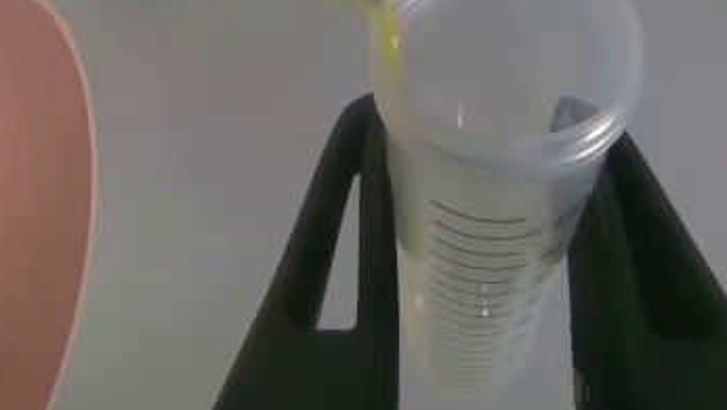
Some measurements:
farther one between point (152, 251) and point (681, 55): point (152, 251)
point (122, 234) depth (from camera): 12.4 in
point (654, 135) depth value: 11.5 in
